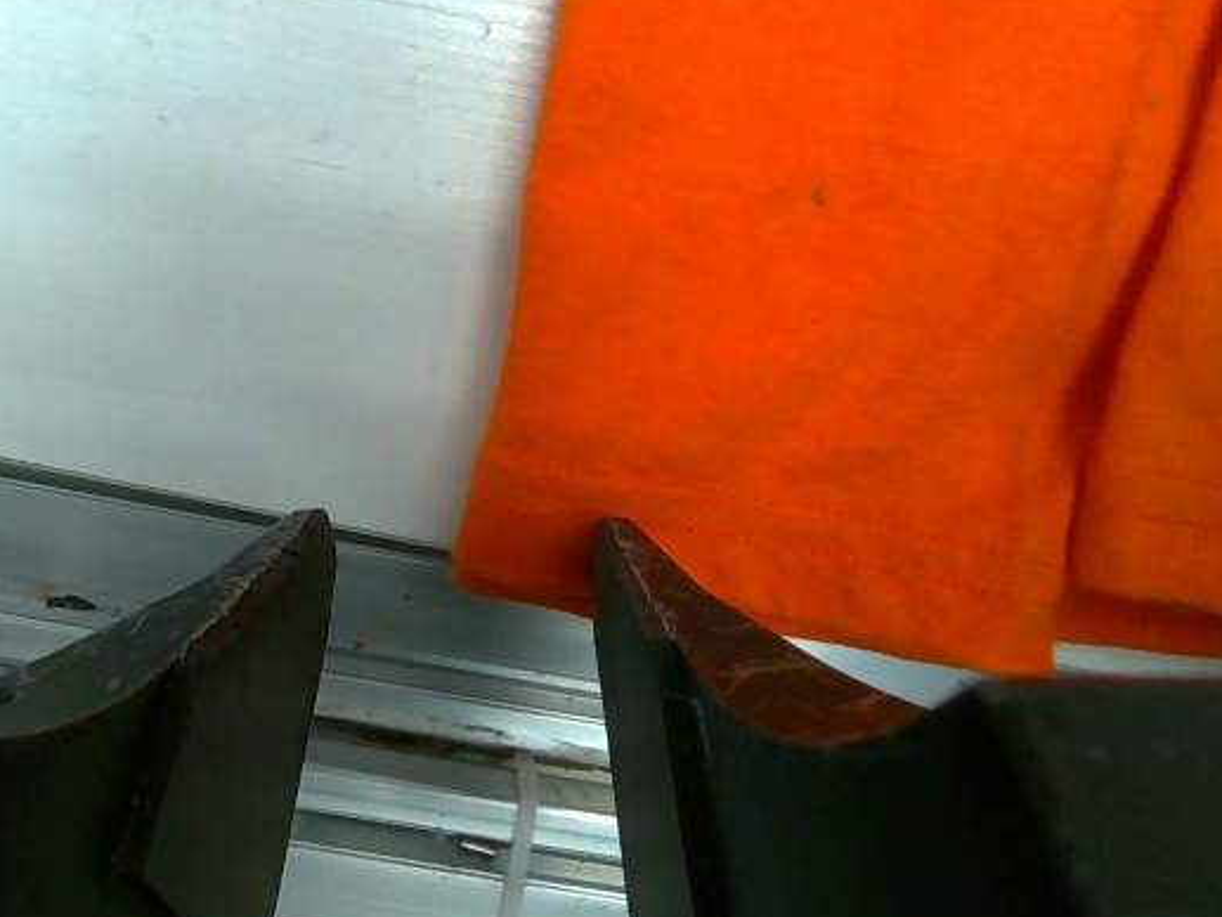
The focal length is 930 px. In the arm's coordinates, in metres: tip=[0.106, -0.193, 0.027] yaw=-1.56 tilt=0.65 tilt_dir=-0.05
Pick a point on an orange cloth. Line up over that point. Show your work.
Orange cloth: at (889, 317)
Where the gripper would land: (456, 508)
Gap right in the image ≈ 0.072 m
Gap up in the image ≈ 0.034 m
Image right, in the arm's axes = (cos(yaw), sin(yaw)) = (cos(-1.56), sin(-1.56)) = (0.011, -1.000)
Image up, in the arm's axes = (-sin(yaw), cos(yaw)) = (1.000, 0.011)
Move = gap right × image right + gap up × image up = 0.072 × (0.011, -1.000) + 0.034 × (1.000, 0.011) = (0.035, -0.072) m
Target = tip + move = (0.106, -0.193) + (0.035, -0.072) = (0.141, -0.265) m
Length of the move = √(0.035² + (-0.072)²) = 0.080 m
Lined up before the move (within 0.02 m)? 0.080 ≥ 0.02, so no
